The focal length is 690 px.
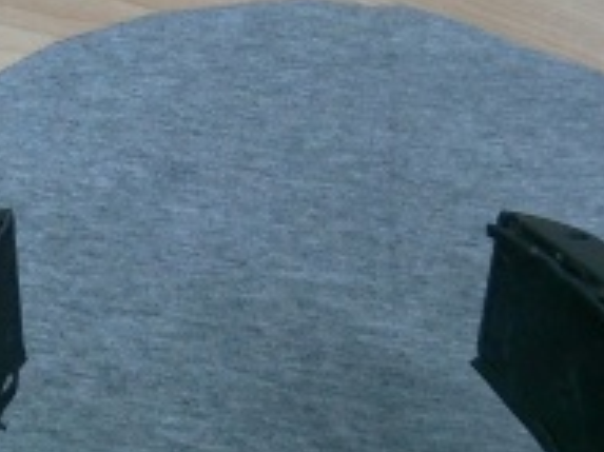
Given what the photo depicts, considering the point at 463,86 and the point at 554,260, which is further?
the point at 463,86

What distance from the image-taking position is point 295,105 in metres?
0.16

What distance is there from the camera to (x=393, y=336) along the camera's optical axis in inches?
5.50

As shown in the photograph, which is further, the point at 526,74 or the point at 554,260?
the point at 526,74

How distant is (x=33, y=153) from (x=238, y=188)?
0.05 m

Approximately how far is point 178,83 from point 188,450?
8.2cm

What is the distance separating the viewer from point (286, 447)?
128 millimetres

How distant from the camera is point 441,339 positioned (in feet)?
0.46

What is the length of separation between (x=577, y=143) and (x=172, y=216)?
9.1 cm

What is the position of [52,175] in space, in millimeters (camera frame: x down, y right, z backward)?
(-11, -54, -143)

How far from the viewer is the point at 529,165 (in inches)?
6.32

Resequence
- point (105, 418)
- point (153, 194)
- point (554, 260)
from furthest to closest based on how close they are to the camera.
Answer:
1. point (153, 194)
2. point (105, 418)
3. point (554, 260)

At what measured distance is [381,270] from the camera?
146mm

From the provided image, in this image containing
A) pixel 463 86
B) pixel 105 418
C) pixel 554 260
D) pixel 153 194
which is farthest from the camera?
pixel 463 86

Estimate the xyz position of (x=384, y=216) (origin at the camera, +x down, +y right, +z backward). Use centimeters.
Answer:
(-0.2, 1.7, -15.1)

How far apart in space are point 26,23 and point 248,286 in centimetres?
9.1

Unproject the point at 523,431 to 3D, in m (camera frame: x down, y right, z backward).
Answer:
(0.038, 0.040, -0.135)

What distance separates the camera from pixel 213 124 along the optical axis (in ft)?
0.51

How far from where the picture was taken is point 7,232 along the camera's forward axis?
0.287 ft

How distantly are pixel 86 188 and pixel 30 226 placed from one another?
0.048 ft

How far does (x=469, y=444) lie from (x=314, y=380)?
30mm

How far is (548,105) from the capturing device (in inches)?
6.56

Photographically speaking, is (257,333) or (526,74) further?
(526,74)
